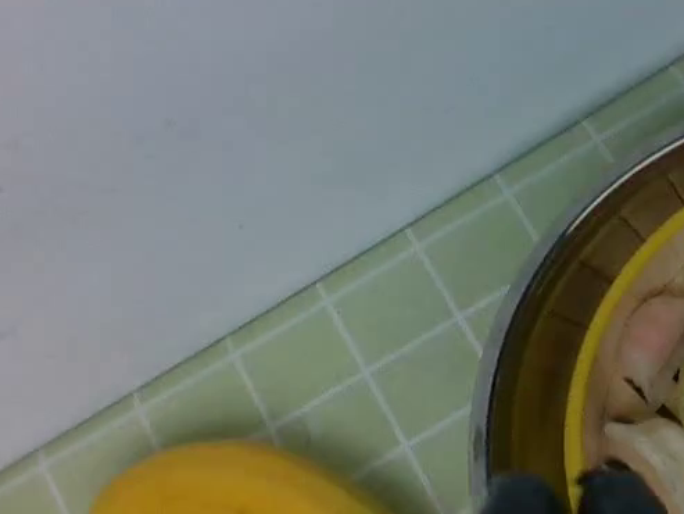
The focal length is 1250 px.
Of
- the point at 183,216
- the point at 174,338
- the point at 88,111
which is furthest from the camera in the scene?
the point at 174,338

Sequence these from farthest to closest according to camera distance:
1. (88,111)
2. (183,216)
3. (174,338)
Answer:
(174,338), (183,216), (88,111)

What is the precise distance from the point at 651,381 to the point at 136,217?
0.633 ft

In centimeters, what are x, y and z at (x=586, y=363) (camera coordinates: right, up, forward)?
(8.4, -3.7, 42.9)

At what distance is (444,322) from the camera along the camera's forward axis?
538 mm

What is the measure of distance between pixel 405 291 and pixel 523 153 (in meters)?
0.081

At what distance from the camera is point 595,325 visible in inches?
17.01

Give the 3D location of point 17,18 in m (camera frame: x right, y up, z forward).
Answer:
(-0.089, 0.066, 0.367)

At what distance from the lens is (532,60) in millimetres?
500

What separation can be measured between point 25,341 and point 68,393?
53 millimetres

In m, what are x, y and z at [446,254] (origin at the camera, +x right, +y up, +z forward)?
(0.045, 0.001, 0.551)

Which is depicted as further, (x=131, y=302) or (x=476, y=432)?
(x=131, y=302)

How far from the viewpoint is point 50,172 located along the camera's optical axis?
425 millimetres

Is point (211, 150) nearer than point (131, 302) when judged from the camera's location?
Yes

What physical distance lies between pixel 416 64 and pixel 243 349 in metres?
0.163

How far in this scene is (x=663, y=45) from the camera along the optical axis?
1.756 feet

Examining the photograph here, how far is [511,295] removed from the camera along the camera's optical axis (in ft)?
1.488

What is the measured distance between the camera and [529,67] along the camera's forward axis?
19.80 inches

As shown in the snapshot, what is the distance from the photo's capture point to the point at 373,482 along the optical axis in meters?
0.519

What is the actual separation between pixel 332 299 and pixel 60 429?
0.127 m

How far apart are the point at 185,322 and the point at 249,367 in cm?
3.7

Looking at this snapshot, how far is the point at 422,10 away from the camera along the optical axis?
0.443 metres

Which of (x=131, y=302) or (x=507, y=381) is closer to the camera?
(x=507, y=381)
